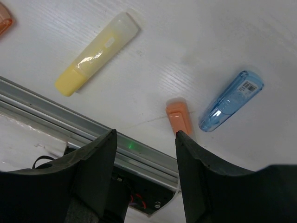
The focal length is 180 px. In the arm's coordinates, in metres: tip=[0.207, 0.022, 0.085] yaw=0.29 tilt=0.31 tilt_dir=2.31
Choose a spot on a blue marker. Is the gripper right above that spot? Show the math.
Blue marker: pixel (230, 101)
Going straight down, the gripper lands at: (157, 90)
Offset right in the picture ≈ 0.080 m
Offset up in the picture ≈ -0.001 m
Picture right, in the arm's axes = (cos(yaw), sin(yaw)) = (cos(0.29), sin(0.29)) = (0.958, 0.286)
Picture up, in the arm's axes = (-sin(yaw), cos(yaw)) = (-0.286, 0.958)
Move = offset right × picture right + offset up × picture up = 0.080 × (0.958, 0.286) + (-0.001) × (-0.286, 0.958) = (0.077, 0.022) m
Target = tip + move = (0.207, 0.022) + (0.077, 0.022) = (0.284, 0.044) m
Distance to move = √(0.077² + 0.022²) = 0.080 m
Lined up (within 0.02 m)? 0.080 ≥ 0.02, so no
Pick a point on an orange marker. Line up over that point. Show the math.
Orange marker: pixel (178, 117)
Going straight down, the gripper lands at: (157, 90)
Offset right in the picture ≈ 0.028 m
Offset up in the picture ≈ -0.026 m
Picture right, in the arm's axes = (cos(yaw), sin(yaw)) = (cos(0.29), sin(0.29)) = (0.958, 0.286)
Picture up, in the arm's axes = (-sin(yaw), cos(yaw)) = (-0.286, 0.958)
Move = offset right × picture right + offset up × picture up = 0.028 × (0.958, 0.286) + (-0.026) × (-0.286, 0.958) = (0.034, -0.017) m
Target = tip + move = (0.207, 0.022) + (0.034, -0.017) = (0.241, 0.005) m
Distance to move = √(0.034² + (-0.017)²) = 0.038 m
Lined up before moving (within 0.02 m)? 0.038 ≥ 0.02, so no
